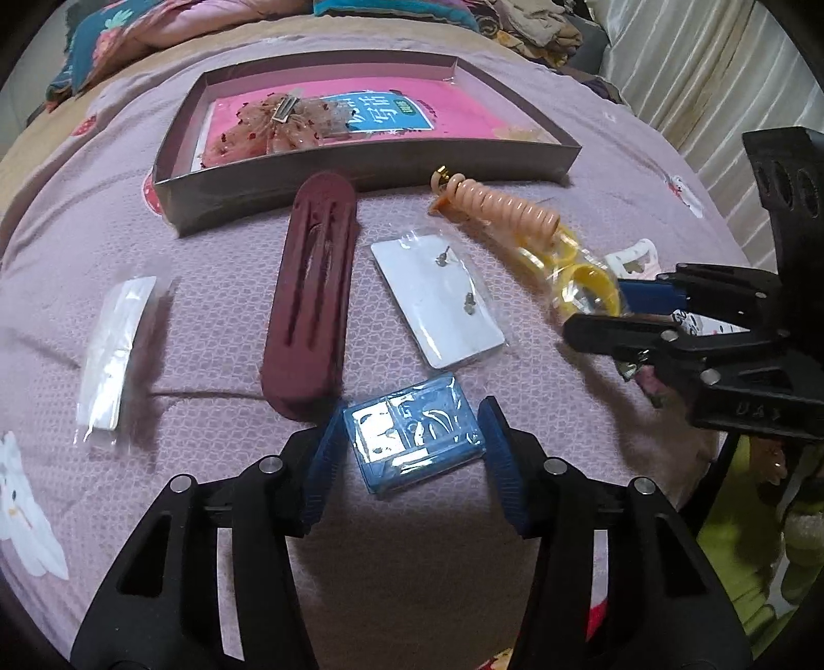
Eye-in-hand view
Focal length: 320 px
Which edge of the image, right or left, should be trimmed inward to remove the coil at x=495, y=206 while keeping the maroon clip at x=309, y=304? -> right
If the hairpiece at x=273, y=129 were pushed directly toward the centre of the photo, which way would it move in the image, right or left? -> right
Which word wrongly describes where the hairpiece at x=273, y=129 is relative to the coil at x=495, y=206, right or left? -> right
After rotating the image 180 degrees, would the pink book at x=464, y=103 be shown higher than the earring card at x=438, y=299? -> no
